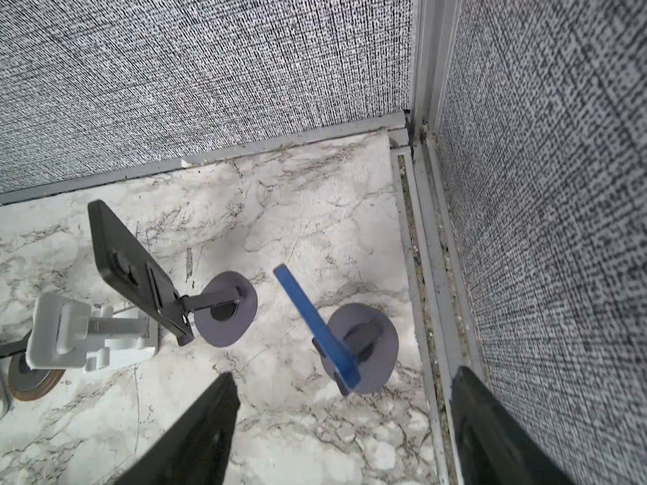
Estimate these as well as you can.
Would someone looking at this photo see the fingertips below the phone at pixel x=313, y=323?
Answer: Yes.
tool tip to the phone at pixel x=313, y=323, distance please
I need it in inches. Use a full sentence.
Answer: The phone at pixel x=313, y=323 sits 1.7 in from the gripper's fingertips.
